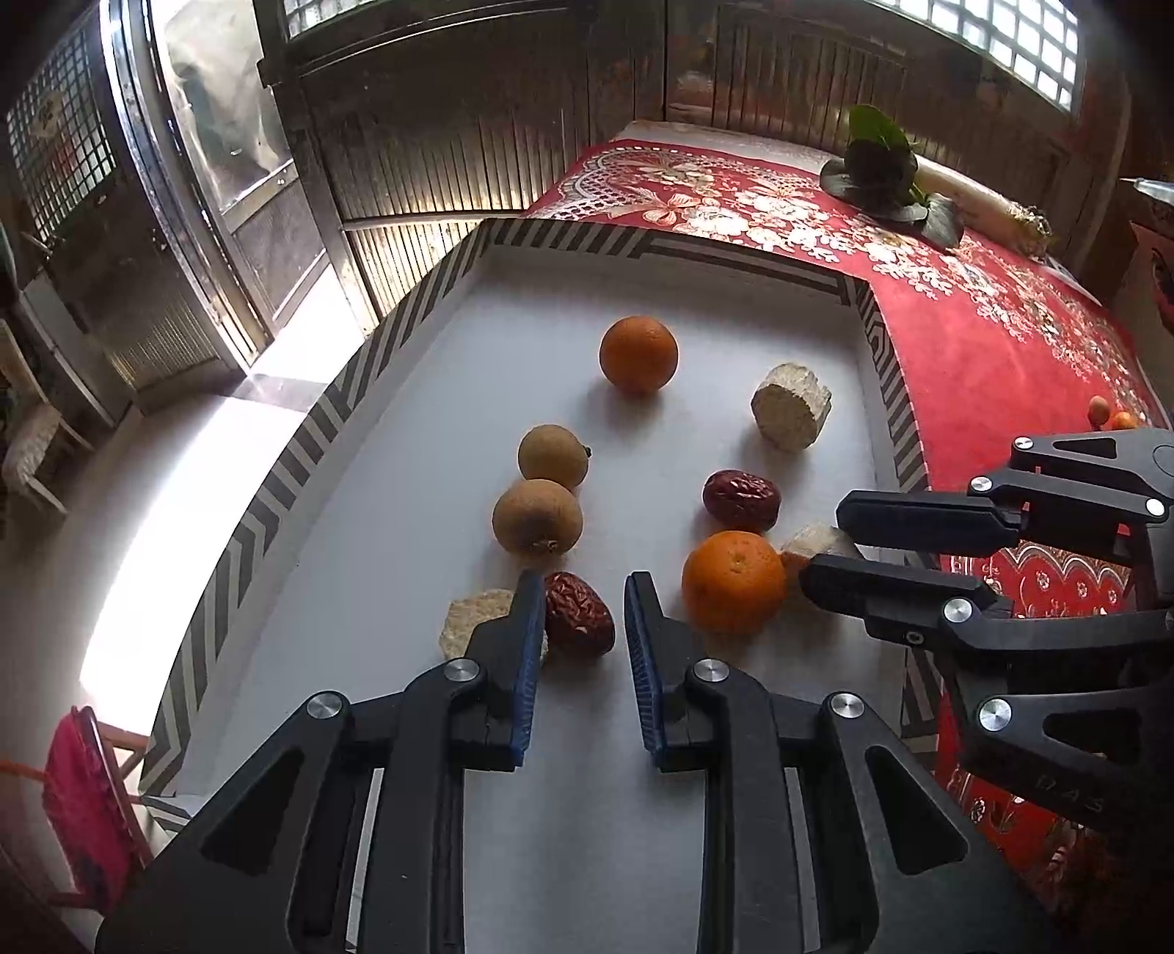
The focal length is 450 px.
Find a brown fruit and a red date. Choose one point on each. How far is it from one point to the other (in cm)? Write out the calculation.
Brown fruit: at (536, 514), depth ≈ 13.6 cm
Red date: at (743, 501), depth ≈ 14.5 cm
Gap across the image ≈ 6.8 cm
Depth gap = 14.5 - 13.6 = 0.9 cm
Total distance = √(gap across the image² + depth gap²) = √(6.8² + 0.9²) = 6.9 cm
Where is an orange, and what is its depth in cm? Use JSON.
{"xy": [735, 577], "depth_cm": 12.1}
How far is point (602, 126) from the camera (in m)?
0.58
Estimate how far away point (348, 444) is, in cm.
17.5
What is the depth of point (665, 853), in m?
0.10
